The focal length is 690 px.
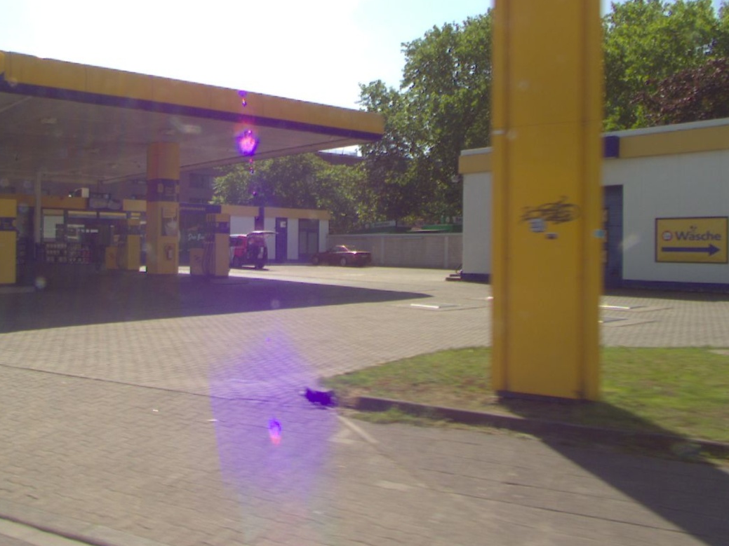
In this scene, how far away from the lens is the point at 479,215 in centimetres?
2505

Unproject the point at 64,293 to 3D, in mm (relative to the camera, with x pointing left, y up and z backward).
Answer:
(7724, -531, -16862)

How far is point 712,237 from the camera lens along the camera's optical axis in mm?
20138

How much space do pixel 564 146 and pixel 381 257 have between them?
129 feet

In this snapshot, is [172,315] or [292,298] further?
[292,298]

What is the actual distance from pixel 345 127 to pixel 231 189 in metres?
29.4

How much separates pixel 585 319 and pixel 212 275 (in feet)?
55.6

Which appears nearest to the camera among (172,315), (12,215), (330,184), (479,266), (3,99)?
(172,315)

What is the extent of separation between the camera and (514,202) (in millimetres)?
6220

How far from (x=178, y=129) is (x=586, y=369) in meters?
17.6

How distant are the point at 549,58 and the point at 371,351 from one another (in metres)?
5.04

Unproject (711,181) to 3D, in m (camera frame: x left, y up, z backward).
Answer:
(-9.14, 2.38, -20.11)

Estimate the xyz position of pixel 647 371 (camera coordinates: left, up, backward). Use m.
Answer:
(-2.88, -0.97, -7.76)

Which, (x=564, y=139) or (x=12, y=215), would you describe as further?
(x=12, y=215)

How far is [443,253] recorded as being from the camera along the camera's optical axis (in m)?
41.9

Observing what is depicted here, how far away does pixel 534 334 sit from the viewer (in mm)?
6158

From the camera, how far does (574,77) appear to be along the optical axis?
5980mm

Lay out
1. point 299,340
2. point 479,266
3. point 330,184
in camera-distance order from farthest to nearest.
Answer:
point 330,184 > point 479,266 > point 299,340

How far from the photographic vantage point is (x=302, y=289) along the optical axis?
20.1 meters

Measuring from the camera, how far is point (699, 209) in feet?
66.7

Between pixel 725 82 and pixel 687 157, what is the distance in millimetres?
15716

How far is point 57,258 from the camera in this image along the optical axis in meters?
34.5

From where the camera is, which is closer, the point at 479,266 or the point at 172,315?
the point at 172,315
